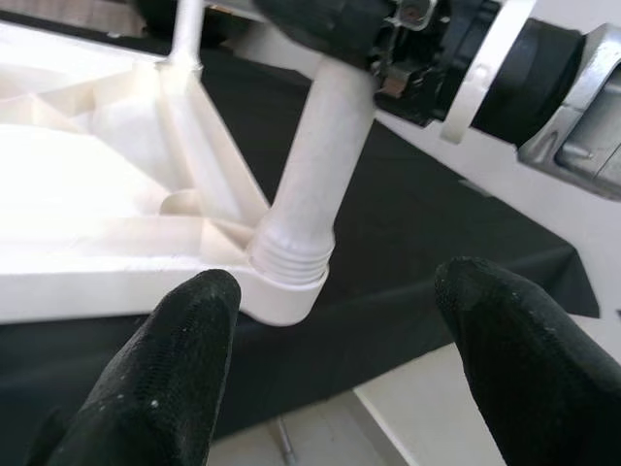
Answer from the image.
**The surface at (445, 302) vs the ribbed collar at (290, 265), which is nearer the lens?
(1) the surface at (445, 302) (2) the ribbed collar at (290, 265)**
(1) the surface at (445, 302)

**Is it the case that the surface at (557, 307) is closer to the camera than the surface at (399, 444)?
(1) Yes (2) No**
(1) Yes

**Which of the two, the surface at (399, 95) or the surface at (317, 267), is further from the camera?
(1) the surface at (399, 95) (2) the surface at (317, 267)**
(2) the surface at (317, 267)

